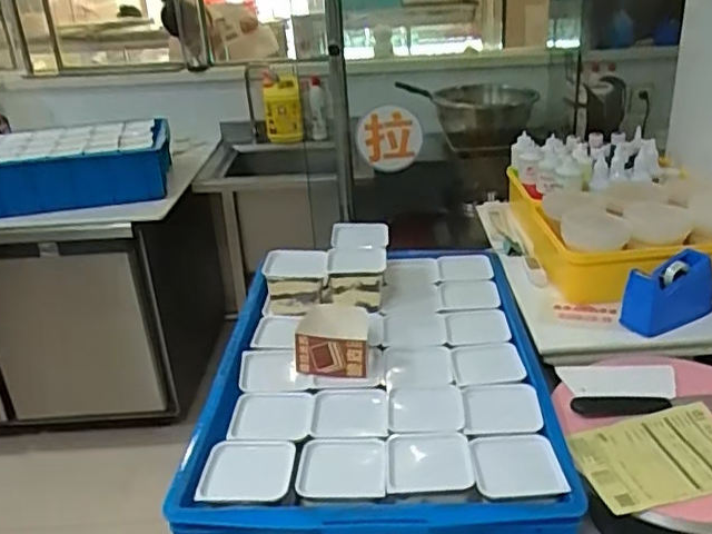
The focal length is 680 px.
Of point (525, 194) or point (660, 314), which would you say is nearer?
point (660, 314)

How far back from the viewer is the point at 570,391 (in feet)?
2.743

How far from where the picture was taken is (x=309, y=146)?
113.38 inches

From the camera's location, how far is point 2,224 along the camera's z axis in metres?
2.100

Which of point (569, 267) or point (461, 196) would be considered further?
point (461, 196)

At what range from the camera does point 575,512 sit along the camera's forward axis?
2.144 feet

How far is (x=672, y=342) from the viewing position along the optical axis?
92.5cm

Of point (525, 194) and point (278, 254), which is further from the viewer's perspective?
point (525, 194)

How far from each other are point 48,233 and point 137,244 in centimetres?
27.6

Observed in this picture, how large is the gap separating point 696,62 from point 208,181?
5.386 ft

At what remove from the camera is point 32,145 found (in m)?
2.612

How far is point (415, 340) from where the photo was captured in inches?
37.23

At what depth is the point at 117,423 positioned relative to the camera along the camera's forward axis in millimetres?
2502

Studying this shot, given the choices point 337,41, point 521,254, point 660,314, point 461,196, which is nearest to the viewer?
point 660,314

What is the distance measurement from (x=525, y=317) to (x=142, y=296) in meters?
1.531

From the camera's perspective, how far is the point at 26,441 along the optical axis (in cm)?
259.7

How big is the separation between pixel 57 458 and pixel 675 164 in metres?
2.250

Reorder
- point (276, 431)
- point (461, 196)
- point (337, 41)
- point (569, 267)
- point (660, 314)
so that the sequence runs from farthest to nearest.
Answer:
point (461, 196)
point (337, 41)
point (569, 267)
point (660, 314)
point (276, 431)

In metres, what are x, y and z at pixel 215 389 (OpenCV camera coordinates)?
(-0.180, 0.158, 0.886)

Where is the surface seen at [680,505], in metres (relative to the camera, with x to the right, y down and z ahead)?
(0.324, 0.239, 0.663)

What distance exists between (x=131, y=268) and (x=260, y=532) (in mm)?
1626

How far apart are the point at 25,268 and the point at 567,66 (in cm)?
187.6

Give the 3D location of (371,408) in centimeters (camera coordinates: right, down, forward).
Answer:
(1.8, 17.2, 82.5)
